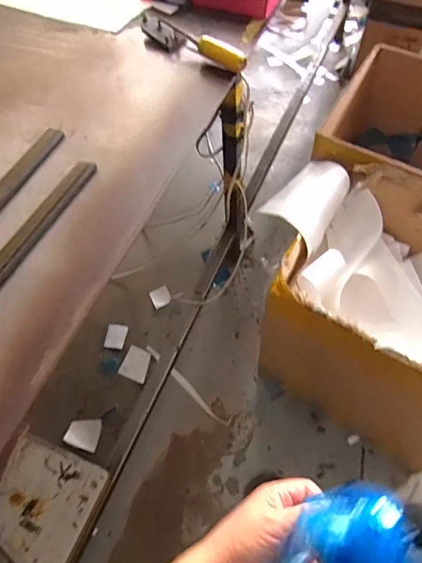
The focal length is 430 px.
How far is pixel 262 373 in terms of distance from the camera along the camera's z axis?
4.423 ft

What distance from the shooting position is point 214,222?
5.068 ft

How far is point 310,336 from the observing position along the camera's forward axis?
0.950 meters

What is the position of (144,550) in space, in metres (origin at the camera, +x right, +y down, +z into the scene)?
(-0.178, 0.715, 1.152)

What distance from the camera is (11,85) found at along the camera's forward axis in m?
0.910

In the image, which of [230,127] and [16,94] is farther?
[230,127]

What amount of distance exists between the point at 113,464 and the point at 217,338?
20.30 inches

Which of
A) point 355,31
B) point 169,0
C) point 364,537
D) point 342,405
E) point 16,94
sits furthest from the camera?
point 355,31

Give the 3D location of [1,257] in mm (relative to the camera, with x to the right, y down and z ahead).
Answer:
(-322, -36, 666)

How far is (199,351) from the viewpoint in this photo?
1.419 meters

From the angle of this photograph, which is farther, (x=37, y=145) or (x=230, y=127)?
(x=230, y=127)

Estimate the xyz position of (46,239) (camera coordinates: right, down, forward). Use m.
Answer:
(-0.255, -0.065, 0.672)

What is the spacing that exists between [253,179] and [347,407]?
84.6 centimetres

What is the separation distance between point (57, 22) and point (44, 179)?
490 mm

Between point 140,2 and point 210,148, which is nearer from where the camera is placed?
point 140,2

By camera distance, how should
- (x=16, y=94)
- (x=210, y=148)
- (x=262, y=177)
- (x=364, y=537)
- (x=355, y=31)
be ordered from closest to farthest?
(x=364, y=537) < (x=16, y=94) < (x=262, y=177) < (x=210, y=148) < (x=355, y=31)

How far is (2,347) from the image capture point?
0.602 m

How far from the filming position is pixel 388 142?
4.712 feet

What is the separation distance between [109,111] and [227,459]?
955mm

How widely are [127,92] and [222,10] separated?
13.20 inches

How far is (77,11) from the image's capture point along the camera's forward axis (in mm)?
1016

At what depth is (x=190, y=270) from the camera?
1.547m

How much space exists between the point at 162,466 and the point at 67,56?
107.9 centimetres
